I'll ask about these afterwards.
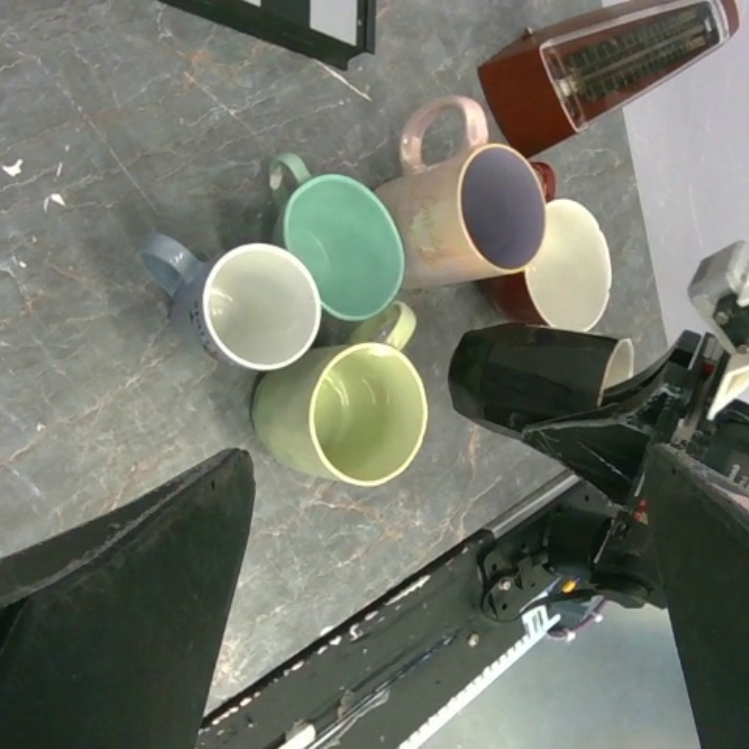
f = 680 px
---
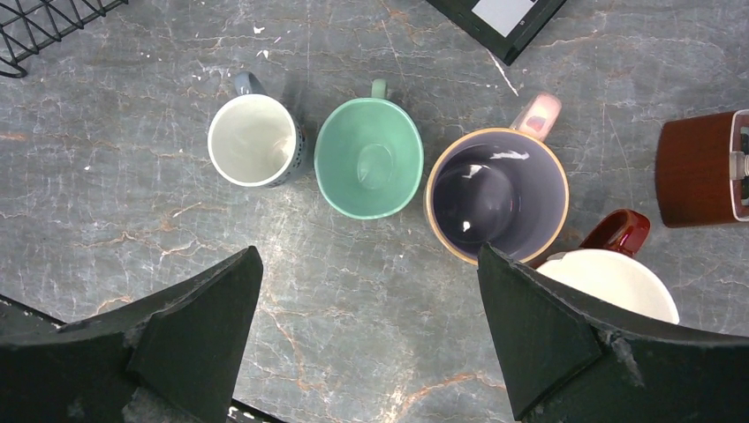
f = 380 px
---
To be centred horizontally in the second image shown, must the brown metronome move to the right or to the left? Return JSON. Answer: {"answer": "left"}
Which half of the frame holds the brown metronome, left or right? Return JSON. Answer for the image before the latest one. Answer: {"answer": "right"}
